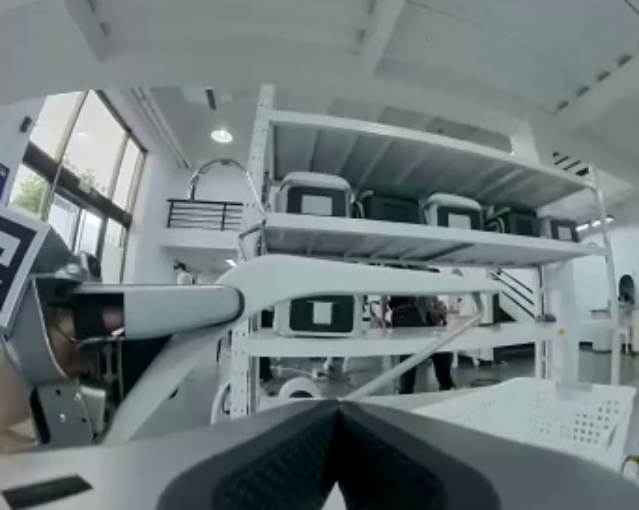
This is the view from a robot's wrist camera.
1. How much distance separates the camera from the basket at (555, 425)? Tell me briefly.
0.38 meters or so.
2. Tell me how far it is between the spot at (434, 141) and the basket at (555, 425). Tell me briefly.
Roughly 1.06 meters.
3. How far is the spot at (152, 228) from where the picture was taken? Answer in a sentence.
It's 5.99 meters away.
